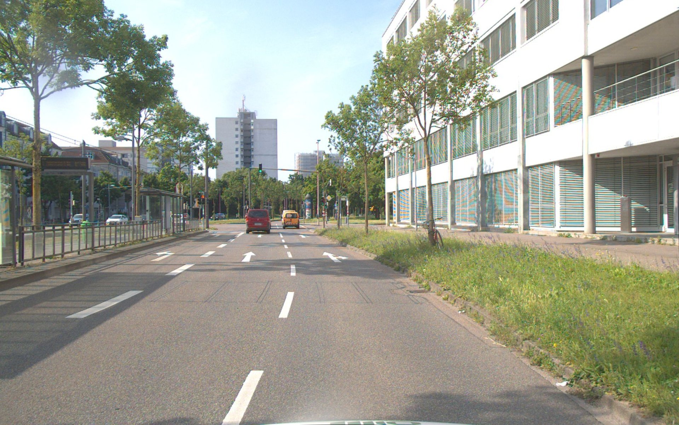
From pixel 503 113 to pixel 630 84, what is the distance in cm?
774

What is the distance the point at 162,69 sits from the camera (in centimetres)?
1807

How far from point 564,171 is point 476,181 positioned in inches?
278

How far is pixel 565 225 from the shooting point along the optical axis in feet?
76.8

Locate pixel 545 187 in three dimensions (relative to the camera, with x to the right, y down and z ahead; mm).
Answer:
(8850, -907, 25233)

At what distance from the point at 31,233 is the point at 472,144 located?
81.2 ft

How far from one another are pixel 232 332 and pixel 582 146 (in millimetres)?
18003

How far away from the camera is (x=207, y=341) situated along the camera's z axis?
6929 millimetres

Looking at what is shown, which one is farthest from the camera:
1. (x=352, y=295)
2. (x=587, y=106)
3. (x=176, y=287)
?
(x=587, y=106)

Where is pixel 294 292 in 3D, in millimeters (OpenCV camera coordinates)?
(-1015, 1595, 11513)

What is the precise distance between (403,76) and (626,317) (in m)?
11.4

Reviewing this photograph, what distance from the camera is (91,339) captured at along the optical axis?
6910mm

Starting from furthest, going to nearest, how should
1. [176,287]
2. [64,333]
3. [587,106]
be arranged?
1. [587,106]
2. [176,287]
3. [64,333]

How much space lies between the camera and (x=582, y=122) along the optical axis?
71.0 ft

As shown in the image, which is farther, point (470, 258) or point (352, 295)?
point (470, 258)

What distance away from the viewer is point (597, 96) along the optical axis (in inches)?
901

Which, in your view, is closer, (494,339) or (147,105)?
(494,339)

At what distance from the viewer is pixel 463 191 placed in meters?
35.7

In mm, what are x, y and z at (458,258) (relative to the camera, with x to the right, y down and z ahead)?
(2806, 1156, 14109)

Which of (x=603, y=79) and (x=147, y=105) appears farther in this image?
(x=603, y=79)

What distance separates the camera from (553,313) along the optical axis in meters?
6.39

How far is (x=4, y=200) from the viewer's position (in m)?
13.6

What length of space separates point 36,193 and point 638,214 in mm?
21086
